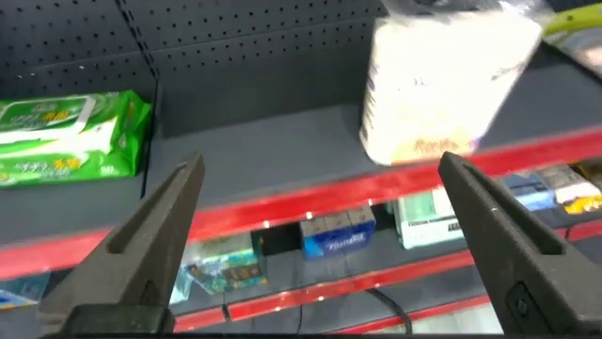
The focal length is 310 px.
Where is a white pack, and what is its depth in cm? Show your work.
Position in the image: (442, 85)
Edge pixels: (366, 82), (514, 82)
Size in pixels = 514 - 366 = 148 px
Physical size ≈ 15.7 cm
Distance = focal length * physical size / size in pixels = 310 * 15.7 / 148 = 32.9 cm
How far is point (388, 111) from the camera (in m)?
0.33
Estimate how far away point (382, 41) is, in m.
0.28
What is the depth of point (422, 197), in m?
0.74
